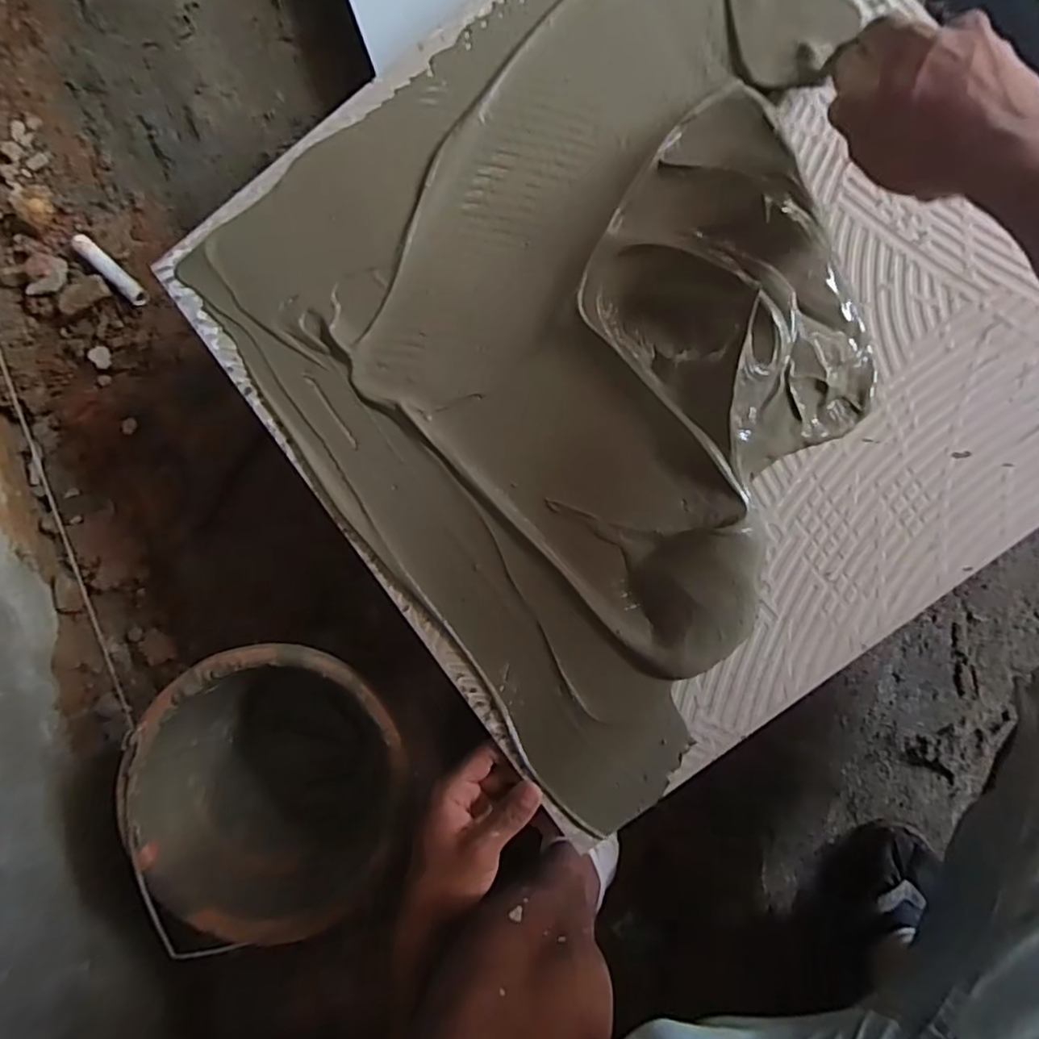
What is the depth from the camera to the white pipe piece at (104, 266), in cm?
70.7
